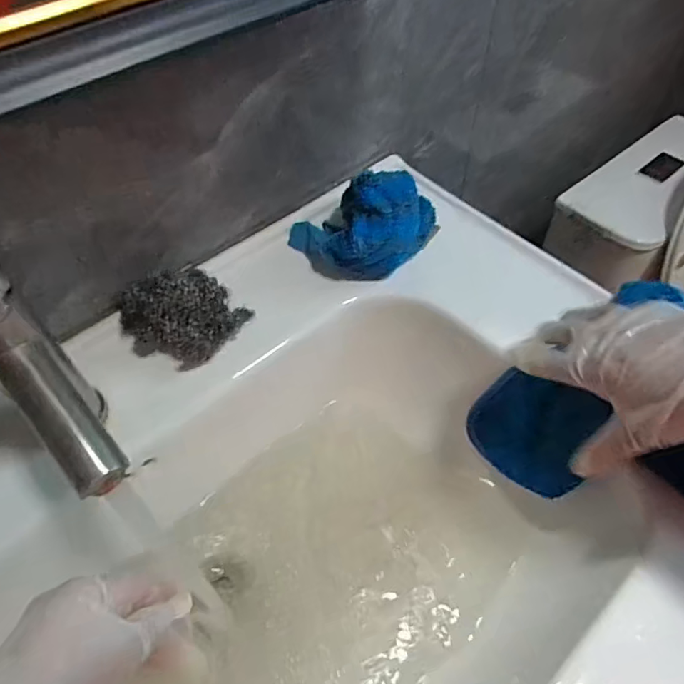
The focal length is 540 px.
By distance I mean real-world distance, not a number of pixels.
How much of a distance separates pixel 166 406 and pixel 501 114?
56.9cm

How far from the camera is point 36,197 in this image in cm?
36.5

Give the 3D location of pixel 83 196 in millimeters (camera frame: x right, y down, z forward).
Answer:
(-184, -103, 388)

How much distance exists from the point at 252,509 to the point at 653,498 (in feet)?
1.07

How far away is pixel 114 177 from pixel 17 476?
231mm

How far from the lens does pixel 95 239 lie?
1.361 feet

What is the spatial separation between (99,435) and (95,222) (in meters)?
0.18

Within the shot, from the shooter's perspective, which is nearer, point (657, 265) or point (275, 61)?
point (275, 61)

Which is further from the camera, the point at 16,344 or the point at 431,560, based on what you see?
the point at 431,560

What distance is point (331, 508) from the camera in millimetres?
503

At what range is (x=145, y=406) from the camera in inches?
17.98

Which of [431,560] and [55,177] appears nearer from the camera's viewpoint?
[55,177]

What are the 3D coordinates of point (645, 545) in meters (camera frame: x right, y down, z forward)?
(0.208, 0.140, 0.364)

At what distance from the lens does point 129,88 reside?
1.196ft

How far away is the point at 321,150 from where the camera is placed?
1.747ft

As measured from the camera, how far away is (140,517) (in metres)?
0.44

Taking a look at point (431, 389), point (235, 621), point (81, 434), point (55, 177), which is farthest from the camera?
point (431, 389)

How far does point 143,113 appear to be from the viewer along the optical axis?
380 mm

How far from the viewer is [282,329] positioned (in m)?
0.52

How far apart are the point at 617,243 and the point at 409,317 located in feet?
1.60

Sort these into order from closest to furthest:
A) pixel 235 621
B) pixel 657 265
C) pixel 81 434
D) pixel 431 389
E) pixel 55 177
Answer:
pixel 81 434
pixel 55 177
pixel 235 621
pixel 431 389
pixel 657 265

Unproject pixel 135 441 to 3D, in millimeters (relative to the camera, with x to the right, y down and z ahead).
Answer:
(-171, 82, 448)

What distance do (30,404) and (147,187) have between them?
7.58 inches
